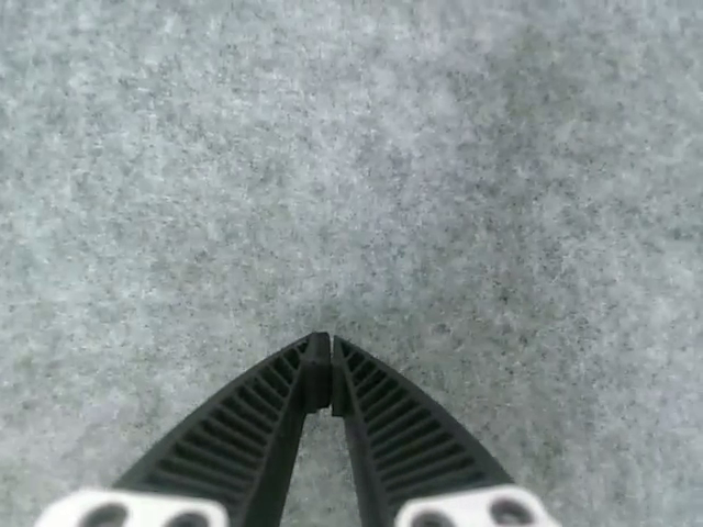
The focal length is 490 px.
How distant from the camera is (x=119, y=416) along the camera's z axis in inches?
5.22

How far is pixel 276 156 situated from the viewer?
14.1cm

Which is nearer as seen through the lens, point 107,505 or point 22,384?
point 107,505

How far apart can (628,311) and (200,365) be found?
0.396ft

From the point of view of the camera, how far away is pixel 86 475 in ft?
0.43

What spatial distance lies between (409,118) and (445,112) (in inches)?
0.42

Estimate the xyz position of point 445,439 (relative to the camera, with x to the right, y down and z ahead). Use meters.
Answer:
(0.016, 0.033, 0.094)

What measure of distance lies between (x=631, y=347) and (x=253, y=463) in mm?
110

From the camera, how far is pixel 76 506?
0.07 meters

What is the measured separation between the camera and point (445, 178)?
0.14 metres

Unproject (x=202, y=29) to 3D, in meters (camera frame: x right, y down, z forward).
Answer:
(-0.046, -0.068, 0.143)

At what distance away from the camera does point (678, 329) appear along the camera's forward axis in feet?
0.47

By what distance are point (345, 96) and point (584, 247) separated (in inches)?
3.21

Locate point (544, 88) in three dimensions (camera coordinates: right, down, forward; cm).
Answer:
(5.4, -5.2, 14.6)

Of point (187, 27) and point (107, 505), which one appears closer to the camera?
point (107, 505)

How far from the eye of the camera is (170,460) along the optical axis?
85 mm

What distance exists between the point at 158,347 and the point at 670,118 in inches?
6.34

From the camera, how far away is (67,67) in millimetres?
140

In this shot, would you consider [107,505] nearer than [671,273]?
Yes

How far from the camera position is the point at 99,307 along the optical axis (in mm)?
135

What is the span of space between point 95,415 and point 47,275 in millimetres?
40
